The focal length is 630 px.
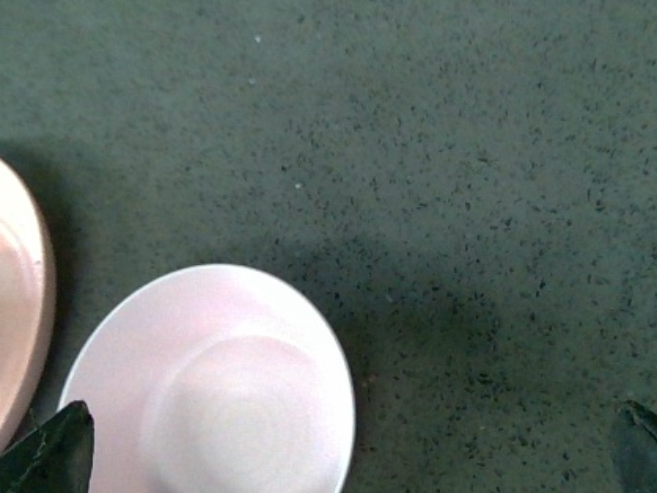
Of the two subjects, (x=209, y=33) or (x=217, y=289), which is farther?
(x=209, y=33)

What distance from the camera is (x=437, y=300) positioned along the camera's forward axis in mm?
256

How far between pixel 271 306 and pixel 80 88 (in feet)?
0.748

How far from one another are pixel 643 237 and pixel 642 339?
4.1 centimetres

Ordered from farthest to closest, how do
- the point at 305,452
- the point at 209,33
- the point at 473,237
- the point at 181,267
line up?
the point at 209,33 > the point at 181,267 > the point at 473,237 > the point at 305,452

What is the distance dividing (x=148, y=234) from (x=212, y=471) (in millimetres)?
127

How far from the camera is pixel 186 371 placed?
0.875 feet

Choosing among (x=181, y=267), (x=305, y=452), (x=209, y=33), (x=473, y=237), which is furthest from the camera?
(x=209, y=33)

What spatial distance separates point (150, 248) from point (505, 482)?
0.196m

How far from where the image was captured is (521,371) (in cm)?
23.5

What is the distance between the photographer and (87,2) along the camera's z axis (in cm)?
42.2

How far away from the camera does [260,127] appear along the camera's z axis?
0.325 m

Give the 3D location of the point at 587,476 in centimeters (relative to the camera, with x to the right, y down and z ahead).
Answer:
(8.8, 7.9, 21.3)

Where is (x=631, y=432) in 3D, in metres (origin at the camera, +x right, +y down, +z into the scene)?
(0.047, 0.029, 0.096)

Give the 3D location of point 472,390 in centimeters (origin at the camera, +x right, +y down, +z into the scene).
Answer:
(5.5, 5.5, 23.8)

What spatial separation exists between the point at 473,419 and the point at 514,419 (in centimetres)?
1.5

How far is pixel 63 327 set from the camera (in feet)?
1.009

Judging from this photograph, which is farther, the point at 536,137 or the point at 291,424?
the point at 536,137

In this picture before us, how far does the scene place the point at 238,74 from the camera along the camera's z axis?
0.347 metres

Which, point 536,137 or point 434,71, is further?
point 434,71

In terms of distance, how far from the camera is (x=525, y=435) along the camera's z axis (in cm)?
22.5

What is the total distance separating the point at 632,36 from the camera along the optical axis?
28.3 centimetres

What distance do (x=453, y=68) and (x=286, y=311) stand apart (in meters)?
0.150
